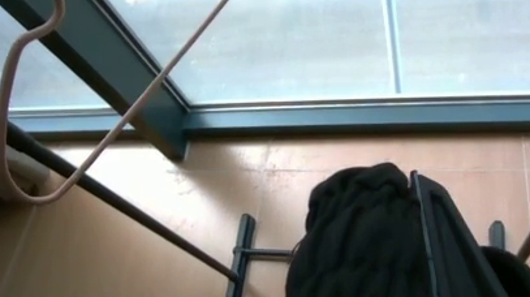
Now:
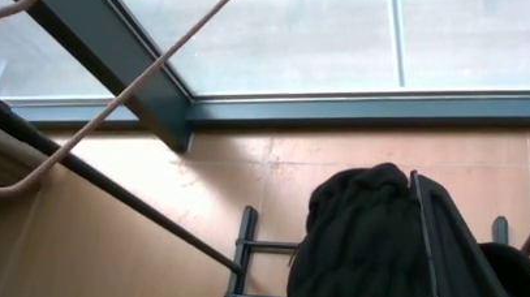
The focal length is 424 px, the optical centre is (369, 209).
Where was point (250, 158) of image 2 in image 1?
[247, 166]
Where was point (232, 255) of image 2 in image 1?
[230, 264]
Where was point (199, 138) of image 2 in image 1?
[196, 147]
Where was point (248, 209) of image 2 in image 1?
[245, 216]
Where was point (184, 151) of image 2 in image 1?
[180, 160]
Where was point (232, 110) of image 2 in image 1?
[228, 118]
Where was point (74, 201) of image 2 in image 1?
[71, 211]
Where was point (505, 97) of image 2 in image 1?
[500, 101]
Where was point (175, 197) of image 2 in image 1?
[172, 205]
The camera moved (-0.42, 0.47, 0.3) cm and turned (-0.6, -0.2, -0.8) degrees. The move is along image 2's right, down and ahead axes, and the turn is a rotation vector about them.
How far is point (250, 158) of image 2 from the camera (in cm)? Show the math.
Match in image 1: (247, 166)
Lens distortion: small
Corrected for the turn = (247, 166) rotated by (0.6, 0.2, 0.8) degrees = (249, 160)
Disparity in y = 160 - 158 = 2 px, too small to triangulate
Depth ≈ 141.1 cm
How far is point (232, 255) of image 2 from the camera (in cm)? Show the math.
Match in image 1: (230, 264)
Lens distortion: small
Corrected for the turn = (230, 264) rotated by (0.6, 0.2, 0.8) degrees = (231, 258)
Disparity in y = 258 - 255 = 3 px, too small to triangulate
Depth ≈ 128.0 cm
